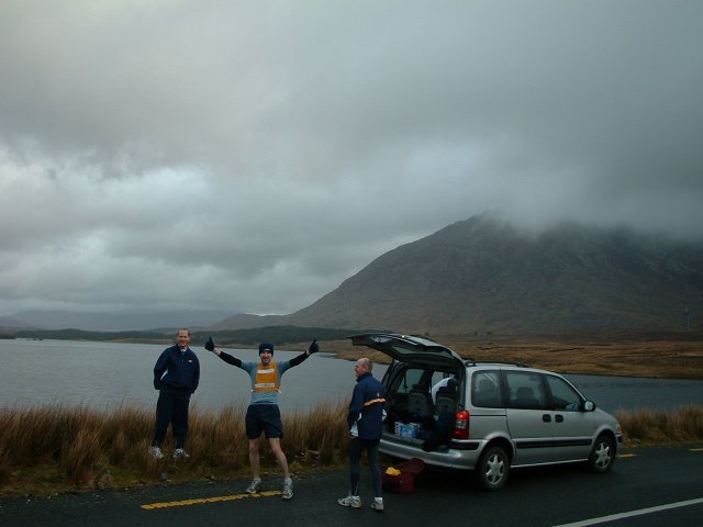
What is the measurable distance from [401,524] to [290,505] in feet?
4.45

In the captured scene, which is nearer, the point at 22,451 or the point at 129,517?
the point at 129,517

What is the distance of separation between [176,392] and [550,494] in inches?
209

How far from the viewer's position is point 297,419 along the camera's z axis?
10.7 m

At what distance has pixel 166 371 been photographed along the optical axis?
9047 millimetres

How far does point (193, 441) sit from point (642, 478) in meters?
6.82

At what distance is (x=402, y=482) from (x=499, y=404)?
69.0 inches

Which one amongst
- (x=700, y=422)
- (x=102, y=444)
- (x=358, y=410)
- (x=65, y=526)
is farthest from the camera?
(x=700, y=422)

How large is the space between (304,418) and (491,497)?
389 cm

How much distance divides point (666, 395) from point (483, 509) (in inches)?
1984

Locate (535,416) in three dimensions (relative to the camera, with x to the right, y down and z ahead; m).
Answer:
(2.65, 2.21, 8.88)

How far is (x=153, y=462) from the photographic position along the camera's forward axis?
8109mm

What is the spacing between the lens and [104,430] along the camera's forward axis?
8836 mm

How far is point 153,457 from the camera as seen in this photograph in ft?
27.0

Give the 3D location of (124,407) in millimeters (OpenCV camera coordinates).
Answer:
(-3713, 2364, 10094)

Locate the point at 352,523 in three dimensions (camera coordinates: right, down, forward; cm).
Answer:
(1, 277, 658)

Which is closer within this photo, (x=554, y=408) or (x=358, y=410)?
(x=358, y=410)

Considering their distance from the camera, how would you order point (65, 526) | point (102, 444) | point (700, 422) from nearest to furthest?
point (65, 526) < point (102, 444) < point (700, 422)

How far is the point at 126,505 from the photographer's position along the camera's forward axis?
269 inches

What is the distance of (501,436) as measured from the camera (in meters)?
8.34

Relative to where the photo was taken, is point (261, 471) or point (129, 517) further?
point (261, 471)

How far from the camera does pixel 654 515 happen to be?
23.6 ft

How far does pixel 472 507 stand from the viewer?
7.39 meters
